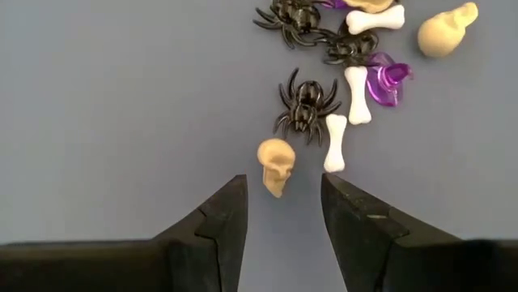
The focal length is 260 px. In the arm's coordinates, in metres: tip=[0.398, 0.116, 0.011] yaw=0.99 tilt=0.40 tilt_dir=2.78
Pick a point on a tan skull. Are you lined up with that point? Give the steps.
Tan skull: pixel (275, 165)
Where the gripper would land: (283, 191)
Error right in the image ≈ -0.004 m
Error up in the image ≈ 0.011 m
Image right, in the arm's axes = (cos(yaw), sin(yaw)) = (cos(0.99), sin(0.99)) = (0.549, 0.836)
Image up, in the arm's axes = (-sin(yaw), cos(yaw)) = (-0.836, 0.549)
Move = error right · image right + error up · image up = -0.004 · (0.549, 0.836) + 0.011 · (-0.836, 0.549) = (-0.011, 0.003) m
Goal = tip + move = (0.398, 0.116) + (-0.011, 0.003) = (0.387, 0.119) m
Length of the move = √((-0.011)² + 0.003²) = 0.011 m
Lined up (within 0.02 m)? 0.011 < 0.02, so yes
